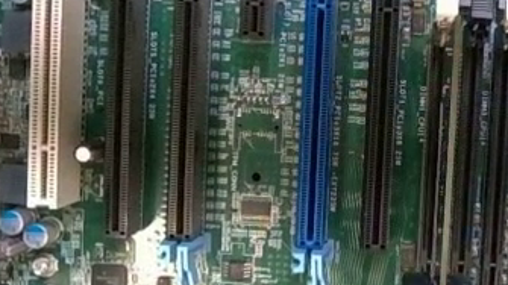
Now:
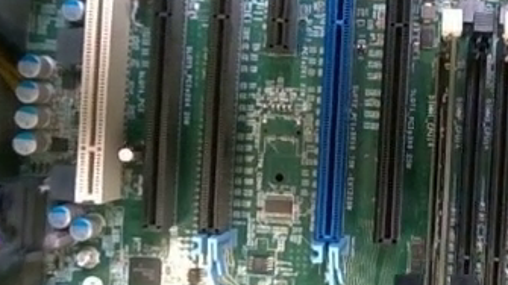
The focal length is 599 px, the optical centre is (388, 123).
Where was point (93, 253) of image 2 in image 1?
[50, 261]
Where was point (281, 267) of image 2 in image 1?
[259, 274]
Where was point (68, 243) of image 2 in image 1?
[22, 250]
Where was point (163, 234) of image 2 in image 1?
[127, 240]
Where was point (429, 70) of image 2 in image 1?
[421, 59]
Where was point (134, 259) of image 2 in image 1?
[96, 267]
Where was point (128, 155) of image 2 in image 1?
[85, 154]
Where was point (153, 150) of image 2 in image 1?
[115, 148]
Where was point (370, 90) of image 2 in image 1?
[356, 80]
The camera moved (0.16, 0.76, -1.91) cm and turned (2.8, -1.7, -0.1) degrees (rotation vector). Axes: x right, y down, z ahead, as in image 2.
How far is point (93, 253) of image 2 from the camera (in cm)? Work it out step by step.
Match in image 1: (50, 261)
Lens distortion: small
Without the rotation = (50, 261) rotated by (-2.8, 1.7, 0.1) degrees = (69, 289)
Parallax in y = 289 − 253 = 36 px
Pixels from centre = 289 − 123 = 166 px
Depth = (focal length × move down − pixels from centre × move ahead) ÷ parallax = (599 × 0.76 − 166 × (-1.91)) ÷ 36 = (455.24 − (-317.06)) ÷ 36 = 772.3 ÷ 36 = 21.5 cm
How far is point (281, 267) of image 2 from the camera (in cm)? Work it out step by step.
Match in image 1: (259, 274)
Lens distortion: small
Without the rotation = (259, 274) rotated by (-2.8, 1.7, 0.1) degrees = (276, 304)
Parallax in y = 304 − 267 = 37 px
Pixels from centre = 304 − 123 = 181 px
Depth = (focal length × move down − pixels from centre × move ahead) ÷ parallax = (599 × 0.76 − 181 × (-1.91)) ÷ 37 = (455.24 − (-345.71)) ÷ 37 = 800.95 ÷ 37 = 21.6 cm
